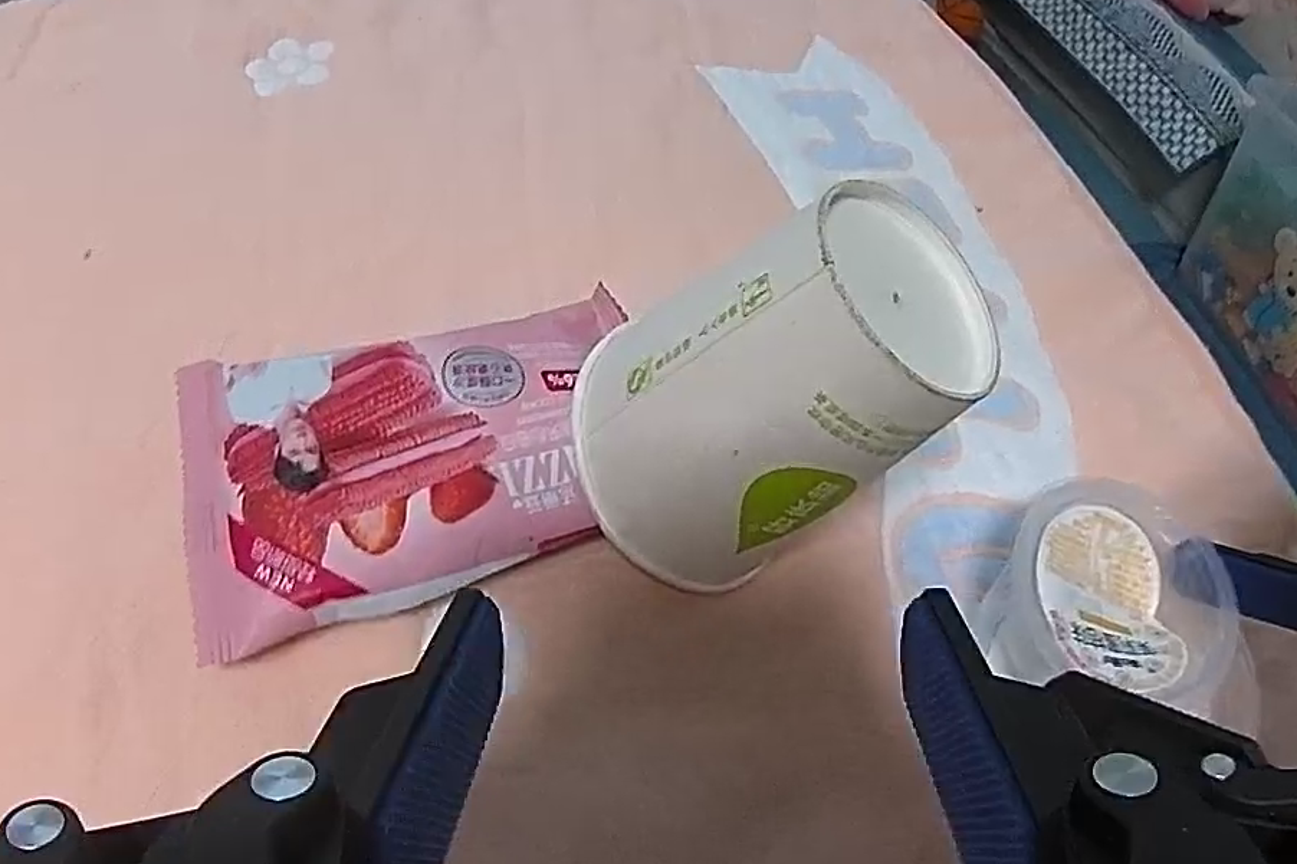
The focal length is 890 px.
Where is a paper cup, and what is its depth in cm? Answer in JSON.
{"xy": [787, 400], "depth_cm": 16.8}
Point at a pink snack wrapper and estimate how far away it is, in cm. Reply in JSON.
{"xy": [399, 472], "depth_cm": 19.2}
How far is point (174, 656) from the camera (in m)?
0.17
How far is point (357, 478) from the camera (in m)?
0.19
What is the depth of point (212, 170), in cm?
27.8
